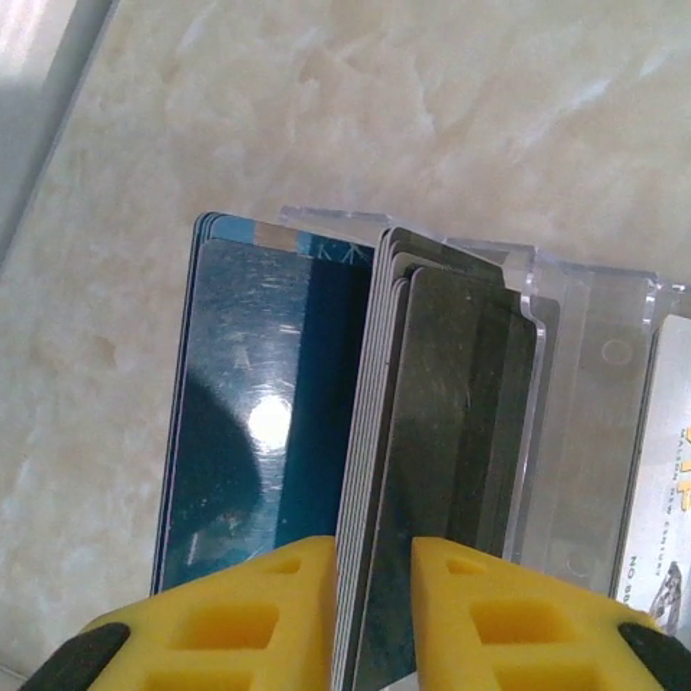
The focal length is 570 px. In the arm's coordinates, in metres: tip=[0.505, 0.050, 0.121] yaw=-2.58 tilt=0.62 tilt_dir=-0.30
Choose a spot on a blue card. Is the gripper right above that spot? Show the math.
Blue card: at (255, 403)
Spot straight below the gripper: (395, 549)
Gap right in the picture: about -0.023 m
Gap up in the picture: about 0.027 m
Picture right, in the arm's axes = (cos(yaw), sin(yaw)) = (cos(-2.58), sin(-2.58)) = (-0.846, -0.533)
Picture up, in the arm's axes = (-sin(yaw), cos(yaw)) = (0.533, -0.846)
Move = gap right * picture right + gap up * picture up = -0.023 * (-0.846, -0.533) + 0.027 * (0.533, -0.846) = (0.034, -0.011) m
Target = tip + move = (0.505, 0.050) + (0.034, -0.011) = (0.539, 0.039) m
Distance to move = sqrt(0.034^2 + (-0.011)^2) = 0.036 m
Lined up (within 0.02 m)? 0.036 >= 0.02, so no
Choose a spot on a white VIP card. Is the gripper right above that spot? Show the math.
White VIP card: at (688, 448)
Spot straight below the gripper: (395, 549)
Gap right in the picture: about 0.051 m
Gap up in the picture: about 0.013 m
Picture right, in the arm's axes = (cos(yaw), sin(yaw)) = (cos(-2.58), sin(-2.58)) = (-0.846, -0.533)
Picture up, in the arm's axes = (-sin(yaw), cos(yaw)) = (0.533, -0.846)
Move = gap right * picture right + gap up * picture up = 0.051 * (-0.846, -0.533) + 0.013 * (0.533, -0.846) = (-0.036, -0.038) m
Target = tip + move = (0.505, 0.050) + (-0.036, -0.038) = (0.469, 0.012) m
Distance to move = sqrt((-0.036)^2 + (-0.038)^2) = 0.052 m
Lined up (within 0.02 m)? 0.052 >= 0.02, so no
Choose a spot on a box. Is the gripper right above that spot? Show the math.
Box: at (588, 331)
Spot straight below the gripper: (395, 549)
Gap right in the picture: about 0.029 m
Gap up in the picture: about 0.040 m
Picture right, in the arm's axes = (cos(yaw), sin(yaw)) = (cos(-2.58), sin(-2.58)) = (-0.846, -0.533)
Picture up, in the arm's axes = (-sin(yaw), cos(yaw)) = (0.533, -0.846)
Move = gap right * picture right + gap up * picture up = 0.029 * (-0.846, -0.533) + 0.040 * (0.533, -0.846) = (-0.003, -0.049) m
Target = tip + move = (0.505, 0.050) + (-0.003, -0.049) = (0.502, 0.001) m
Distance to move = sqrt((-0.003)^2 + (-0.049)^2) = 0.049 m
Lined up (within 0.02 m)? 0.049 >= 0.02, so no
